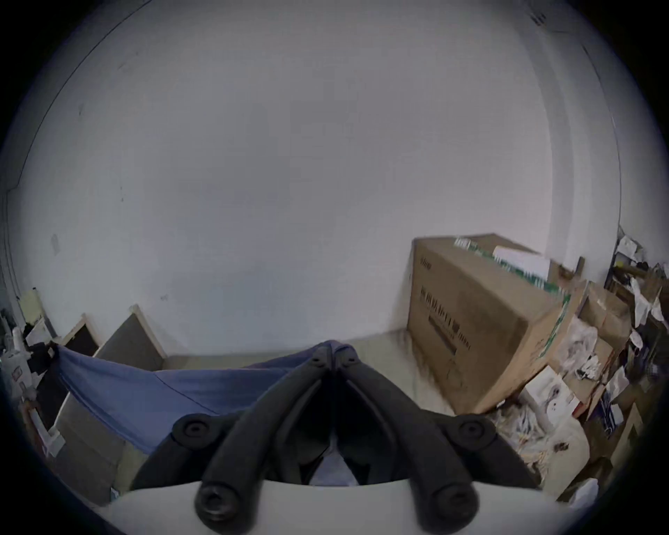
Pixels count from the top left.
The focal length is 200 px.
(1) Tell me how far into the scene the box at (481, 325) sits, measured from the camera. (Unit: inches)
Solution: 17.8 in.
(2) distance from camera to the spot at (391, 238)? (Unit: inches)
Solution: 31.7 in.
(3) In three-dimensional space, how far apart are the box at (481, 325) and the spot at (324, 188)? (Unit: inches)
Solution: 27.2 in.
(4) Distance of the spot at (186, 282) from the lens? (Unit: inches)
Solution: 29.6 in.
